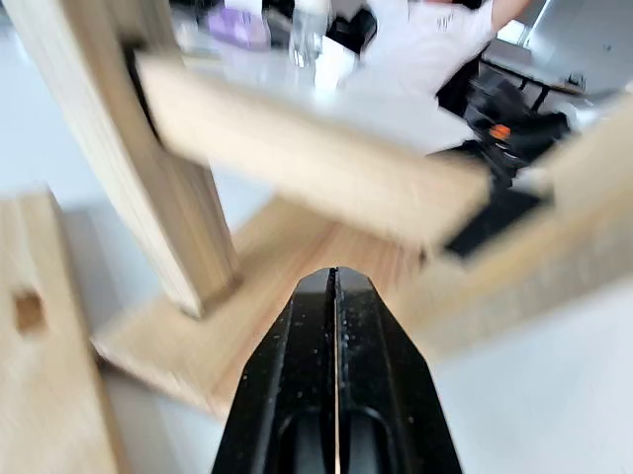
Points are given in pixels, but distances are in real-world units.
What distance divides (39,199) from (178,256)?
14.8cm

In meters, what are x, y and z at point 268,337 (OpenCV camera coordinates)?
(-0.013, 0.018, 0.066)

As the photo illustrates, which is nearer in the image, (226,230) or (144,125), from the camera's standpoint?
(144,125)

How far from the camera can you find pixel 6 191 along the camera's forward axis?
0.20 meters

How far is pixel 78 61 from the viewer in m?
0.08

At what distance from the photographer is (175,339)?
15.8 centimetres

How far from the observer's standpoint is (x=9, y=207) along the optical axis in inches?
7.65

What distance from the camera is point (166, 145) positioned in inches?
4.36

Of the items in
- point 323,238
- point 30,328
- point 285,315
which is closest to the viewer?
point 285,315

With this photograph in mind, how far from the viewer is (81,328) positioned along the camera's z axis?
150 mm

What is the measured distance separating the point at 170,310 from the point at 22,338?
2.47 inches

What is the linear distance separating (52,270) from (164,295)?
62 millimetres

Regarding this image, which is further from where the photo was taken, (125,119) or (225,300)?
(225,300)

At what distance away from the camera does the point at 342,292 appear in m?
0.07

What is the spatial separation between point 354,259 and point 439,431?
0.18 metres

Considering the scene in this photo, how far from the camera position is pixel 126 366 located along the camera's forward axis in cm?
14.4

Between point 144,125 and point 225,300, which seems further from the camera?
point 225,300

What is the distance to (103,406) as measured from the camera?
129 millimetres

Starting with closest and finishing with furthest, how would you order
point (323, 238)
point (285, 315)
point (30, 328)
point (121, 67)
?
point (285, 315), point (121, 67), point (30, 328), point (323, 238)

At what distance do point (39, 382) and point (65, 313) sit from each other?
1.47 inches

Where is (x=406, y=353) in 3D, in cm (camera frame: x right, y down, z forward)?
(1.6, 2.0, 6.1)

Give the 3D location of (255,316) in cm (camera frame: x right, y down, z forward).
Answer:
(-4.3, 3.6, 18.1)
